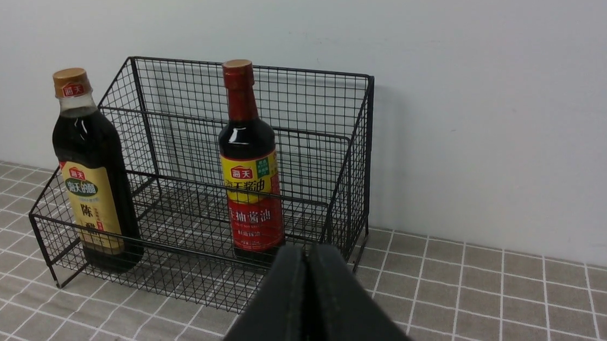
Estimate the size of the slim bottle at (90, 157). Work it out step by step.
Physical size ~ 25.3 cm
Edge pixels: (65, 69), (123, 271)
Size in the image = sqrt((123 - 65)**2 + (271 - 69)**2) = 210 px
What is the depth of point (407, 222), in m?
0.710
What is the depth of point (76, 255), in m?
0.711
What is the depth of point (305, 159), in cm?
72.4
